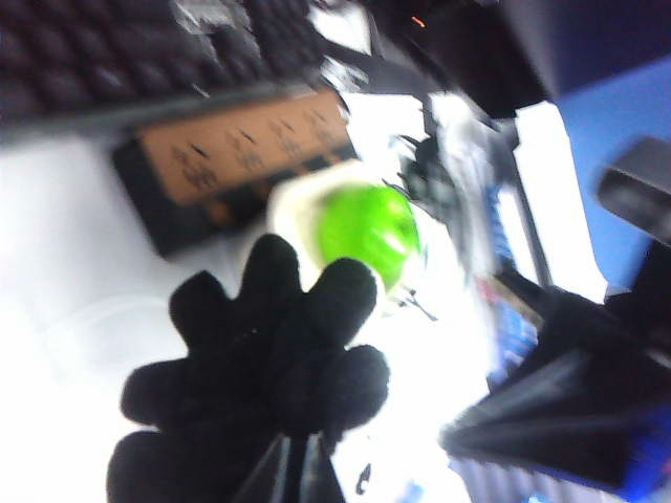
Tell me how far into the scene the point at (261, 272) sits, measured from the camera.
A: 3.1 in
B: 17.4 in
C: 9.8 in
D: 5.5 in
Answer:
D: 5.5 in
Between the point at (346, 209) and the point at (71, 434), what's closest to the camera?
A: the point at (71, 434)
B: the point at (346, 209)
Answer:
A: the point at (71, 434)
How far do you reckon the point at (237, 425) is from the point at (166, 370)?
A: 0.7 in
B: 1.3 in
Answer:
B: 1.3 in
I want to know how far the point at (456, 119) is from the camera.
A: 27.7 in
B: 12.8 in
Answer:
A: 27.7 in
